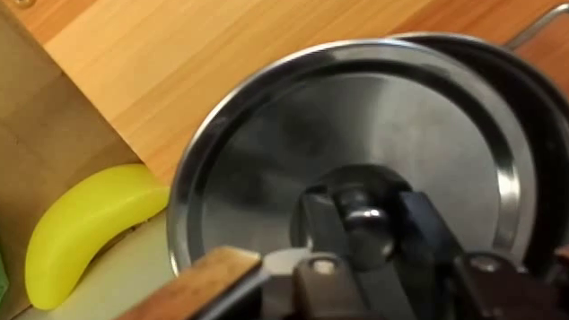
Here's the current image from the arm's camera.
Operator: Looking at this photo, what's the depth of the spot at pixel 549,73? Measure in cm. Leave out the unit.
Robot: 20
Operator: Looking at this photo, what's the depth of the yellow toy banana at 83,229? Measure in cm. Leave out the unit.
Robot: 29
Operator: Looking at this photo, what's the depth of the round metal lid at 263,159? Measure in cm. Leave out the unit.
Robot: 18
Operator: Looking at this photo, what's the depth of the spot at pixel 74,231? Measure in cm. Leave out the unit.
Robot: 29
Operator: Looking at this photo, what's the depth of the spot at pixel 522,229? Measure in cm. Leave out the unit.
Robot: 18
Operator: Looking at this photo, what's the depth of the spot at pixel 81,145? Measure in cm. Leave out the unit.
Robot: 30
